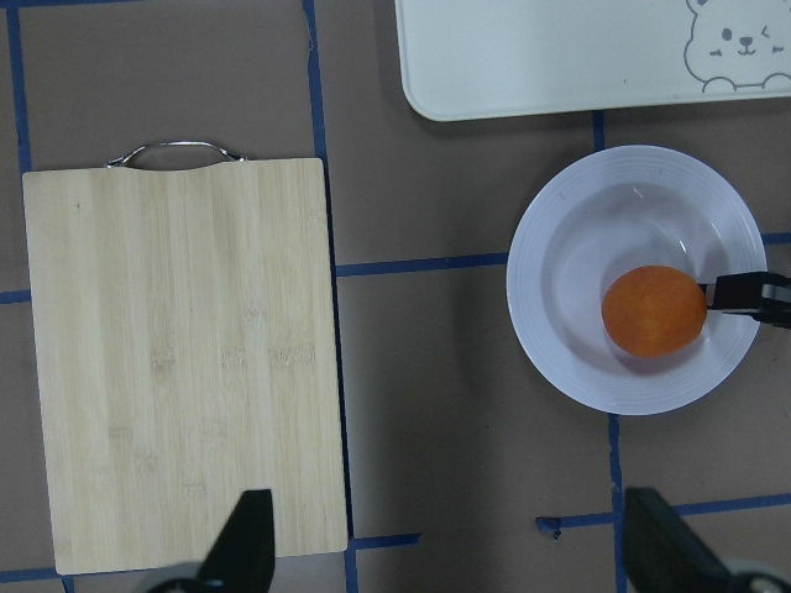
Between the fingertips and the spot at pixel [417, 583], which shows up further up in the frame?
The fingertips
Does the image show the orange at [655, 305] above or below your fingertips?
Above
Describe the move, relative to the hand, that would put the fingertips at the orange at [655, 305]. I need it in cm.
18.1 centimeters to the right, 2.1 centimeters up and 28.2 centimeters forward
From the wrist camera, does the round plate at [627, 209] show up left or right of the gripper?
Right
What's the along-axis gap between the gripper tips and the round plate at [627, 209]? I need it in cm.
34.6 centimeters
